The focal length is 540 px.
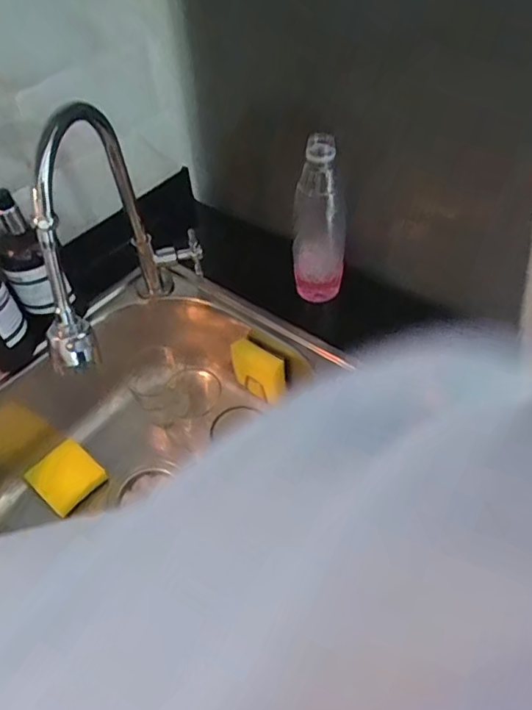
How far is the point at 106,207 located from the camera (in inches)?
28.67

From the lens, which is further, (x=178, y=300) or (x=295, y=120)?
(x=178, y=300)

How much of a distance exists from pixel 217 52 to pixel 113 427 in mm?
489

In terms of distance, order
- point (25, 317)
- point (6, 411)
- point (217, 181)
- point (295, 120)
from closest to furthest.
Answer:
point (295, 120), point (25, 317), point (6, 411), point (217, 181)

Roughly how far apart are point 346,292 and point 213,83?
332mm

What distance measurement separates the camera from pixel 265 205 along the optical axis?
0.77 meters

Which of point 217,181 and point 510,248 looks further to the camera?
point 217,181

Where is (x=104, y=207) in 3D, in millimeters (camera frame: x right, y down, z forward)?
(-217, -198, 729)

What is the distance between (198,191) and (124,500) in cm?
48.0

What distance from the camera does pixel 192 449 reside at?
0.73 m

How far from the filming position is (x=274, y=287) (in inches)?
35.33

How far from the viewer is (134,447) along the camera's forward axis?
761 mm

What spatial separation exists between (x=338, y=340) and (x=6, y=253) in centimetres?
51.6

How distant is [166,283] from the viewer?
759 millimetres

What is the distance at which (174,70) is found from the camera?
0.71 m

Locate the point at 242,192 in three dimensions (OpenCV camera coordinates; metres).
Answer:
(-0.035, -0.238, 0.792)

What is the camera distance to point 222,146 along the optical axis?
0.75 metres

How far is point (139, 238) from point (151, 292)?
0.314ft

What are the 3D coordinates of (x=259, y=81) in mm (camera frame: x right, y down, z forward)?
(-8, -301, 595)

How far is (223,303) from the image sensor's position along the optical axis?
72.5 centimetres

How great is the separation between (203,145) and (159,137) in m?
0.07

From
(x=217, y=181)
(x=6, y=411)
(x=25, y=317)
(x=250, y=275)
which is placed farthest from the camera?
(x=250, y=275)
